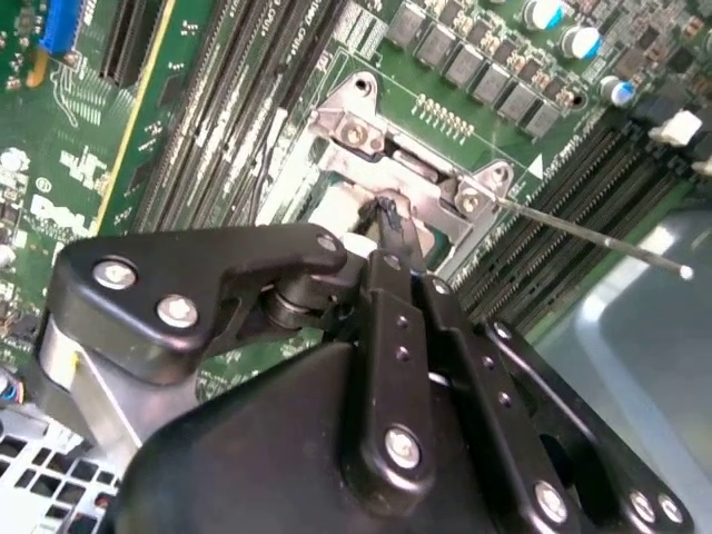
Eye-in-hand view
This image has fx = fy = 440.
**Question:** How far does the spot at (607, 416) sit from the spot at (335, 184)?
A: 12.2 centimeters B: 6.4 centimeters C: 23.1 centimeters
**Answer:** A: 12.2 centimeters

**Question:** Which one is closer to the lens, the spot at (421, 463) or the spot at (607, 416), in this image?
A: the spot at (607, 416) B: the spot at (421, 463)
**Answer:** B: the spot at (421, 463)

**Question:** Let me check the distance from the spot at (531, 118) to the spot at (156, 416).
A: 25.7 centimeters B: 6.8 centimeters C: 3.5 centimeters D: 13.2 centimeters
**Answer:** D: 13.2 centimeters

**Question:** Let me know the depth of the spot at (156, 416).
A: 6.8 centimeters B: 12.1 centimeters
**Answer:** A: 6.8 centimeters

**Question:** The spot at (371, 68) — depth?
A: 97.7 centimeters B: 13.8 centimeters C: 50.8 centimeters D: 26.4 centimeters
**Answer:** B: 13.8 centimeters

**Question:** From this vantage point, how far off is the spot at (614, 174)?
A: 7.3 centimeters B: 15.1 centimeters C: 1.7 centimeters D: 3.5 centimeters
**Answer:** B: 15.1 centimeters

**Question:** What's the camera's distance to the spot at (531, 118)?
A: 7.2 centimeters B: 26.6 centimeters C: 13.9 centimeters
**Answer:** C: 13.9 centimeters

